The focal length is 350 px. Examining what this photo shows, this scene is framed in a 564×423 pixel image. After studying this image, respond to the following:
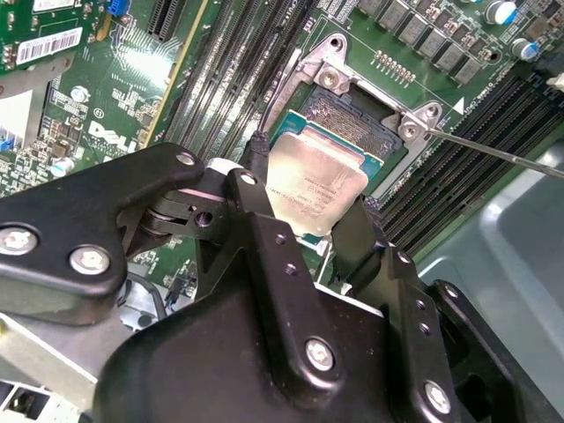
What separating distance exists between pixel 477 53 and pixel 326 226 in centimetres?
9.9

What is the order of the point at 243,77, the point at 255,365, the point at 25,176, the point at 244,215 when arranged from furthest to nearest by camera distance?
the point at 25,176, the point at 243,77, the point at 244,215, the point at 255,365

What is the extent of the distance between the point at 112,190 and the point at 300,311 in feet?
0.162

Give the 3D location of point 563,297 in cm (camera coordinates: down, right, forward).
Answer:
(3.6, 11.5, 14.1)

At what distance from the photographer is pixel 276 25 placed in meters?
0.147

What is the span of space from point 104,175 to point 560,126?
196mm

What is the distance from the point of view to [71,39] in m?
0.123

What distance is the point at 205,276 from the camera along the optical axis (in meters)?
0.100

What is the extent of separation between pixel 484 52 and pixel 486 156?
50mm

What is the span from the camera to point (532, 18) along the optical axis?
0.142m

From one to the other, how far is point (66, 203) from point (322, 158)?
0.094 m

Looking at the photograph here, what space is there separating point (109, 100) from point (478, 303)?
0.208 meters

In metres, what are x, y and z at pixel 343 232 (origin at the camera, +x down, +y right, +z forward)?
(0.010, 0.027, 0.151)

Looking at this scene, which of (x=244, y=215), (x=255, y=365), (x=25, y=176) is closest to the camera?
(x=255, y=365)

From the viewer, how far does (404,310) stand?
8.7 cm

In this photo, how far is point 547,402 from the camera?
0.084 metres

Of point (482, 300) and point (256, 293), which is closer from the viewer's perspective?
point (256, 293)

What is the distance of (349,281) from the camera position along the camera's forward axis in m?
0.132

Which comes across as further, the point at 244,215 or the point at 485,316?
the point at 485,316

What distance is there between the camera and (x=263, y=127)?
0.172 meters

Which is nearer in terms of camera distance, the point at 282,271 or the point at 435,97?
the point at 282,271

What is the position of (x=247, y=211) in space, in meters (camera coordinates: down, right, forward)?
(0.001, -0.009, 0.093)

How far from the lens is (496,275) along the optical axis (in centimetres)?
17.1
